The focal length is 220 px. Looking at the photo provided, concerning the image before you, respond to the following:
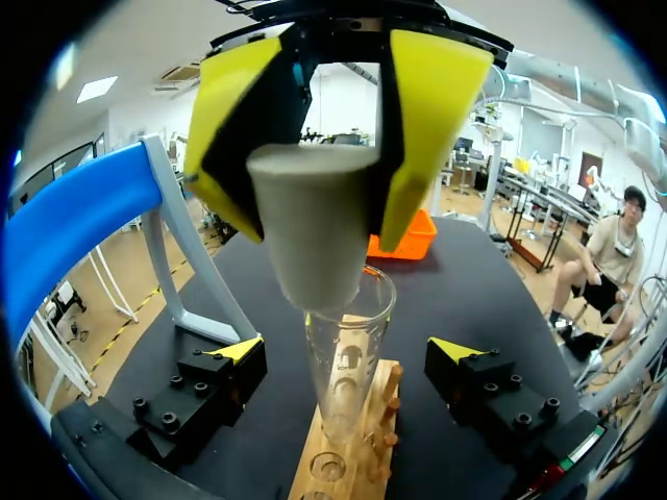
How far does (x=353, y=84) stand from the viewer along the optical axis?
12.422 ft

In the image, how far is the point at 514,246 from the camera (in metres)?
1.965

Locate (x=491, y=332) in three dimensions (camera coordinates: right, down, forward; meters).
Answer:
(0.223, 0.110, 0.268)

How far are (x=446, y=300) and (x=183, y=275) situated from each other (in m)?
2.053

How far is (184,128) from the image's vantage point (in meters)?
3.397

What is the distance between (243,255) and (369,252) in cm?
26.9

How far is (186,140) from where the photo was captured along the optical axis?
175.3 centimetres

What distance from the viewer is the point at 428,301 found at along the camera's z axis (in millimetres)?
334

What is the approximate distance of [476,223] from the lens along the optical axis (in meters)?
2.151

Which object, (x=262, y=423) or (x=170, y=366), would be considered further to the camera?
(x=170, y=366)

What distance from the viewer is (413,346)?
263 mm

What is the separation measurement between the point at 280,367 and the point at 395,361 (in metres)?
0.136

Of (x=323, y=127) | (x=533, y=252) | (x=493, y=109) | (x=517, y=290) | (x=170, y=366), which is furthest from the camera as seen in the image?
(x=323, y=127)

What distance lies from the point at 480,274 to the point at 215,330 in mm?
484

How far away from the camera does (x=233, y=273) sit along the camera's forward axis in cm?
39.3

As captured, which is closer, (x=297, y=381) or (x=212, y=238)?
(x=297, y=381)

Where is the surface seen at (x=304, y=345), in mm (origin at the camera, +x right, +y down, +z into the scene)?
(-51, 110, 269)
